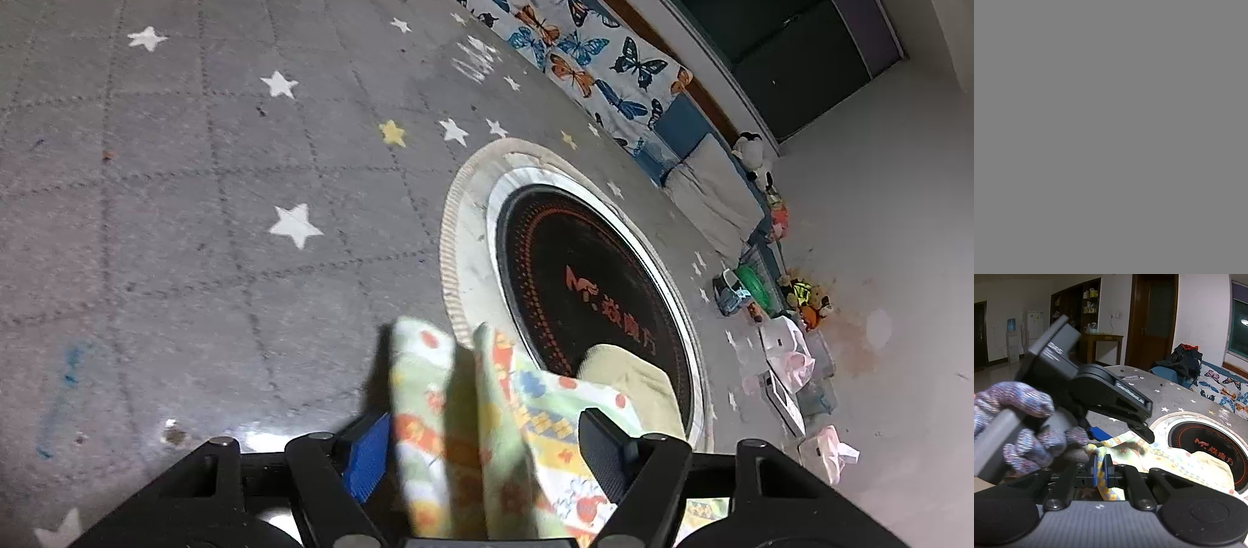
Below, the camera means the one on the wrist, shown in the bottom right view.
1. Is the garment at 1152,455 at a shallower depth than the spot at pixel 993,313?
yes
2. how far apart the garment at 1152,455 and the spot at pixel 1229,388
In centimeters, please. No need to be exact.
about 181 centimeters
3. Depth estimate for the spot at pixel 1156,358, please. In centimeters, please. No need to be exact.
about 239 centimeters
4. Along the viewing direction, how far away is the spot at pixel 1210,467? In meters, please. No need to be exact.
about 0.24 meters
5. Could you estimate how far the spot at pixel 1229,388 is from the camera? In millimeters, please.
about 1438 millimeters
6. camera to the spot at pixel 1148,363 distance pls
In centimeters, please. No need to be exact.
about 254 centimeters
